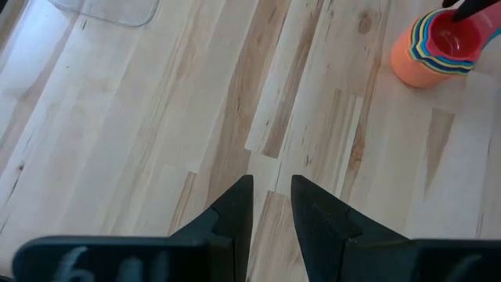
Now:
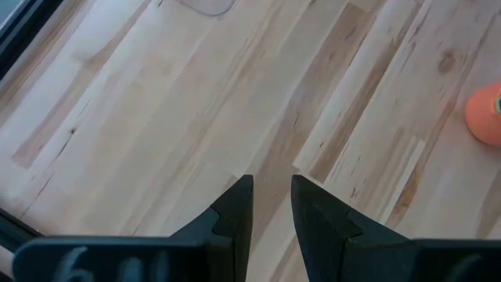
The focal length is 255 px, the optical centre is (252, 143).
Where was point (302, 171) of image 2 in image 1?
[255, 151]
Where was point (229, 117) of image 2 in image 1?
[175, 118]
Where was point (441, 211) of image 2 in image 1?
[391, 157]
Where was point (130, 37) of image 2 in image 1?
[61, 63]
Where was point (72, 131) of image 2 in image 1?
[20, 168]
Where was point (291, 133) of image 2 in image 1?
[237, 119]
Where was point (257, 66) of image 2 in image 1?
[191, 64]
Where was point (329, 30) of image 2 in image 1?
[251, 16]
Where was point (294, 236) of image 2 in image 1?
[262, 215]
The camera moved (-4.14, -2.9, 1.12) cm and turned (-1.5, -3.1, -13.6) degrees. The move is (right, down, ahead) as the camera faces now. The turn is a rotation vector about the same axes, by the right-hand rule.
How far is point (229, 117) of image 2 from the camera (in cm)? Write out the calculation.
Match in image 1: (175, 118)
Lens distortion: small
Without the rotation = (175, 118) rotated by (1.5, 3.1, 13.6) degrees = (198, 96)
Shift in x = 198 - 229 = -31 px
Pixels from centre = 198 - 252 = -54 px
Depth = (focal length * move right - pixels from centre * move ahead) / shift = (255 * (-4.14) - (-54) * 1.12) / (-31) = (-1055.7 - (-60.48)) / (-31) = -995.22 / (-31) = 32.1 cm
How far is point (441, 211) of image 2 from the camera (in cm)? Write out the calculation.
Match in image 1: (391, 157)
Lens distortion: small
Without the rotation = (391, 157) rotated by (1.5, 3.1, 13.6) degrees = (402, 186)
Shift in x = 402 - 441 = -39 px
Pixels from centre = 402 - 252 = 150 px
Depth = (focal length * move right - pixels from centre * move ahead) / shift = (255 * (-4.14) - 150 * 1.12) / (-39) = (-1055.7 - 168) / (-39) = -1223.7 / (-39) = 31.4 cm
